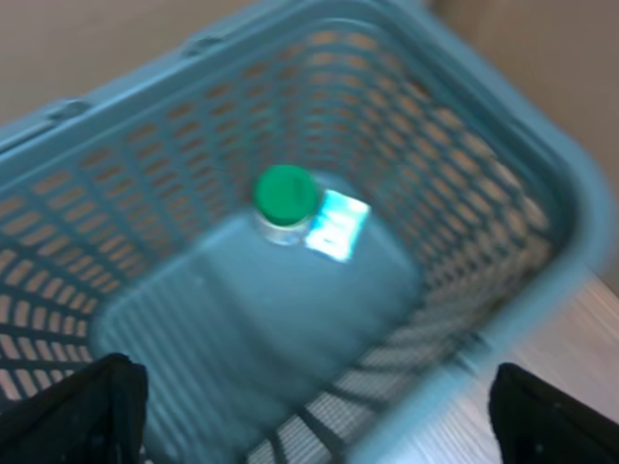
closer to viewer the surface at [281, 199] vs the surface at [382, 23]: surface at [382, 23]
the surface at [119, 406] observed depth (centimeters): 9.0
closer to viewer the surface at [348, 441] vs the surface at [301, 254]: surface at [348, 441]
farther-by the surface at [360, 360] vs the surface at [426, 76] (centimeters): 11.9
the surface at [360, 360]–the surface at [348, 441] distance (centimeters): 23.9
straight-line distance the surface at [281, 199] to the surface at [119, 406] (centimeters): 37.4
